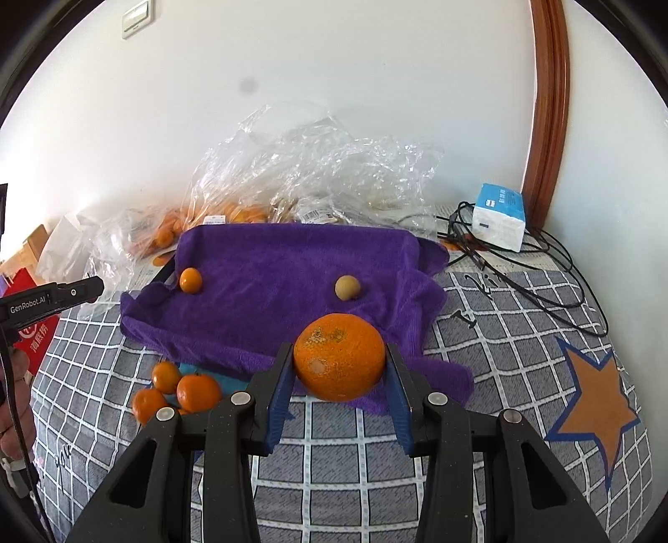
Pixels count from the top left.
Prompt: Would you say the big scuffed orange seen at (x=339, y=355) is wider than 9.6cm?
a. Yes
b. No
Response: b. No

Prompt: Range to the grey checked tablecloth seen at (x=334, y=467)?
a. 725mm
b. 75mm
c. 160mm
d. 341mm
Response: c. 160mm

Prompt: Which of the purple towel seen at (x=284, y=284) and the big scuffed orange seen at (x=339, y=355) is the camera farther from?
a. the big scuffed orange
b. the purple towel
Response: b. the purple towel

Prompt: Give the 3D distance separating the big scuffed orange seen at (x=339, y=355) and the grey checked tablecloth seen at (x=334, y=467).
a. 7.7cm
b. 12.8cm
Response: b. 12.8cm

